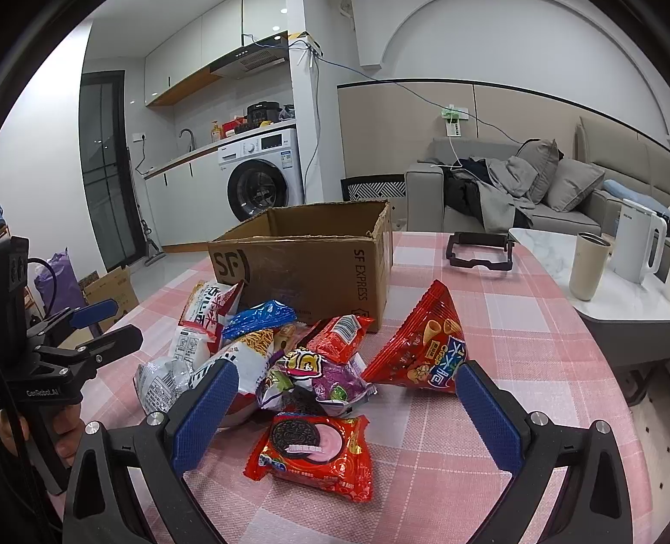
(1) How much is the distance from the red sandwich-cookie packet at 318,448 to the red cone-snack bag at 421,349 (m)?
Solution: They're about 0.098 m apart.
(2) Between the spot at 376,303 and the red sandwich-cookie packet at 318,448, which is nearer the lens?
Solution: Going with the red sandwich-cookie packet at 318,448.
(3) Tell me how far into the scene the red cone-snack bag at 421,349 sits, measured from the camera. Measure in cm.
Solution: The depth is 17.4 cm.
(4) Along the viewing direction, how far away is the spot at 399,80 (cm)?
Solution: Approximately 174.6 cm.
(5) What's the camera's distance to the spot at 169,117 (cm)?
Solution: 241.7 cm from the camera.
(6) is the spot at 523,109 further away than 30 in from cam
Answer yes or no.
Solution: yes
